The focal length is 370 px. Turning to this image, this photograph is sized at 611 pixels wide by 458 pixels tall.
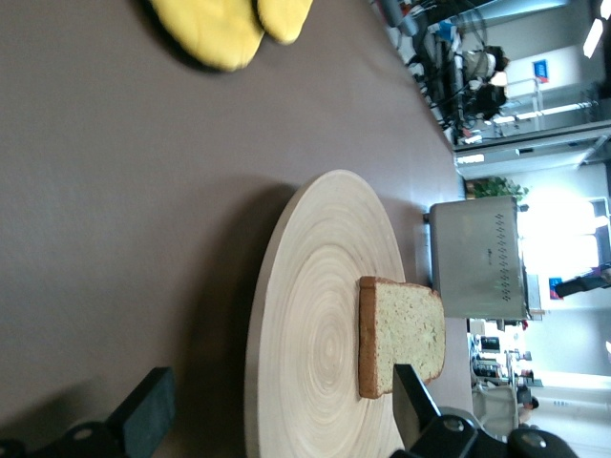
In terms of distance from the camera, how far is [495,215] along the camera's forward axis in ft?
2.36

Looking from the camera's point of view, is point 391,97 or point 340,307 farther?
point 391,97

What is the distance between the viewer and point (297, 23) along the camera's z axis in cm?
26.8

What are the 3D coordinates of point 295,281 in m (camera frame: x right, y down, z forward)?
(-0.009, 0.034, 0.261)

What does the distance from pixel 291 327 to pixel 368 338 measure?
0.413 feet

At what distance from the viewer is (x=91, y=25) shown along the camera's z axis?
0.16 metres

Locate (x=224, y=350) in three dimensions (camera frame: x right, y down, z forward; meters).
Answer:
(-0.049, 0.069, 0.216)

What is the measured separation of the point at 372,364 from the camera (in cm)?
34.6

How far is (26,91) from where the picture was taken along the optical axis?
0.444 ft

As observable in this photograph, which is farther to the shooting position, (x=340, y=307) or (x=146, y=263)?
(x=340, y=307)

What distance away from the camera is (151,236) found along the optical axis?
0.18 metres

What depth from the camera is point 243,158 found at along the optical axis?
24.9 centimetres

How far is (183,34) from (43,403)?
0.17 metres

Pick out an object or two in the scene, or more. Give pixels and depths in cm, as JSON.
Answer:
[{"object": "bread", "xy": [407, 335], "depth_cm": 39.7}, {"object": "plate", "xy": [315, 315], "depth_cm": 29.1}]

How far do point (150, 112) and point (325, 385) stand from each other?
0.23m

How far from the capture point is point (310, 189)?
0.797 feet

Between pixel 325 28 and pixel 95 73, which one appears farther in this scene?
pixel 325 28

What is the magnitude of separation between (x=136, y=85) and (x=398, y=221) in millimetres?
487
